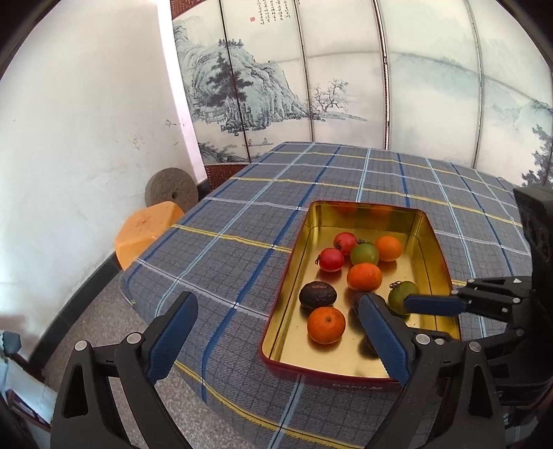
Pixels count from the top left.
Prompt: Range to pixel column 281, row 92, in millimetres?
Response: 1090 mm

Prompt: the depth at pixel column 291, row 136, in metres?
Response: 1.255 m

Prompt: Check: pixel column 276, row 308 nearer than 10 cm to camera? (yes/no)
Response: no

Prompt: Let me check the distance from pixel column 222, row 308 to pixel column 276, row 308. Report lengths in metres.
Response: 0.092 m

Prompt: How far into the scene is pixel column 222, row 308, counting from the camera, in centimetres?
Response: 24.0 cm

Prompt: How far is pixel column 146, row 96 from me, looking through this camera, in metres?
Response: 1.098 m

